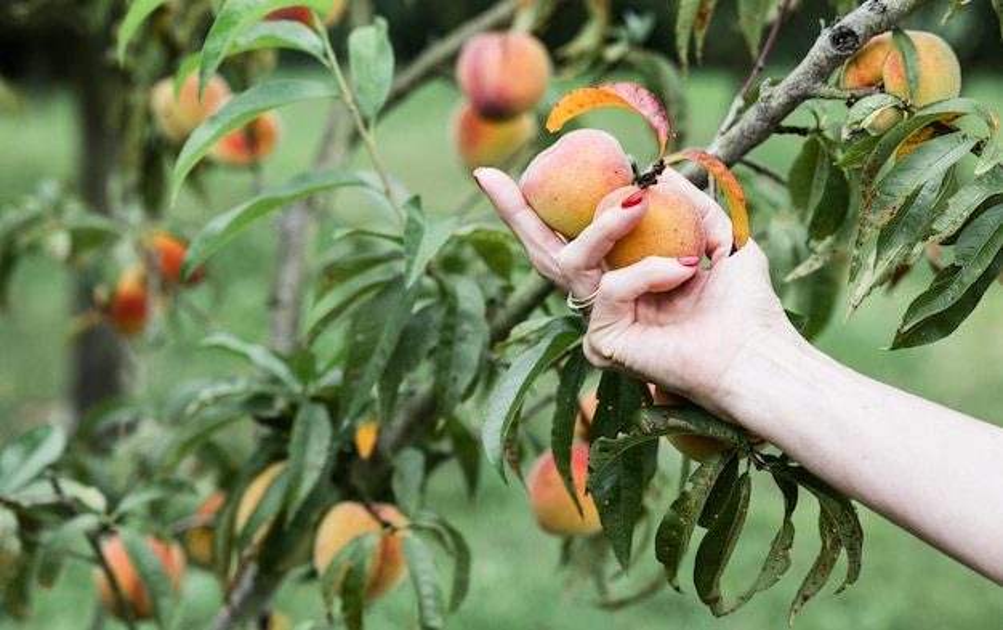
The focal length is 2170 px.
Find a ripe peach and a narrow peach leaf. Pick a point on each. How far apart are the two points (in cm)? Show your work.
Ripe peach: pixel (574, 178), depth ~ 117.0 cm
Narrow peach leaf: pixel (612, 100), depth ~ 116.8 cm
Offset in the image plane ~ 4.7 cm
Depth offset = 117.0 - 116.8 = 0.2 cm
Total distance = sqrt(offset in the image plane**2 + depth offset**2) = sqrt(4.7**2 + 0.2**2) = 4.7 cm
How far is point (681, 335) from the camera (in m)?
1.131
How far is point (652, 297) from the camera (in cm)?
115.0
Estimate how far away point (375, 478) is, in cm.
151.7
